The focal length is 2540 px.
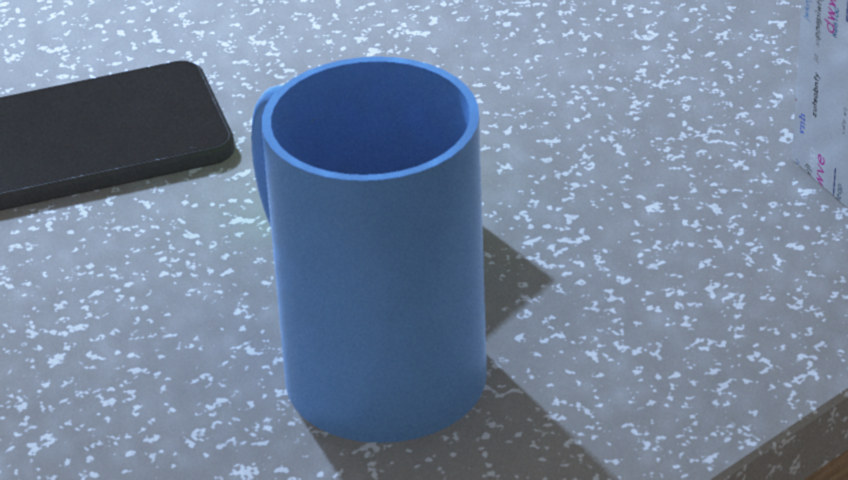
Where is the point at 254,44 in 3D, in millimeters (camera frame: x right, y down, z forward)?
(-72, -83, 1081)

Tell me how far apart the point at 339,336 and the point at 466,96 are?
9.1 cm

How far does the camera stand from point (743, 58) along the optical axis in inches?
41.69

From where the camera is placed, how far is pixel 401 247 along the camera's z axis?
2.714ft

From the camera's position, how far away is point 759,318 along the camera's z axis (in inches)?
36.35

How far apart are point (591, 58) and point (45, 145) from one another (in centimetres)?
23.0

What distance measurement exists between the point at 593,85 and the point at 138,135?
0.188 metres

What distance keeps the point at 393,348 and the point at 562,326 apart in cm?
9.4

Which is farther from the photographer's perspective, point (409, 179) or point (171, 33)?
point (171, 33)

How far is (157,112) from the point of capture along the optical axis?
3.375ft

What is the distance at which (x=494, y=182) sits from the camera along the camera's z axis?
0.996 m

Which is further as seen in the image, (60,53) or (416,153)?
(60,53)

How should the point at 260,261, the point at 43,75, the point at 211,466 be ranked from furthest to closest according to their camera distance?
the point at 43,75 → the point at 260,261 → the point at 211,466

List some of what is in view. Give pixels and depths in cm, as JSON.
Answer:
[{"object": "mug", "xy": [376, 244], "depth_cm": 82.5}]

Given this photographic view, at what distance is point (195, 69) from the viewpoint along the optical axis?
105.3 cm

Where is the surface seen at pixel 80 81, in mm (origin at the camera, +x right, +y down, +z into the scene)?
(-142, -65, 1049)

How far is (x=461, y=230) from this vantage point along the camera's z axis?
2.756 feet

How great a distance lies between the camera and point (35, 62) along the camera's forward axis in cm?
107.7
